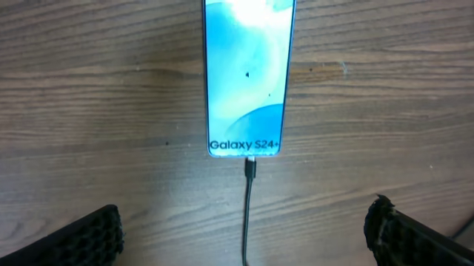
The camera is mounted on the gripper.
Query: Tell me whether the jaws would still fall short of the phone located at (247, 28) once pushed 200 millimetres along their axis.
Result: no
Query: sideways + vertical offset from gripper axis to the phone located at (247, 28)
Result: 9 millimetres to the right / 63 millimetres up
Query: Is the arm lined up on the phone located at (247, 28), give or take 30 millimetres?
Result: no
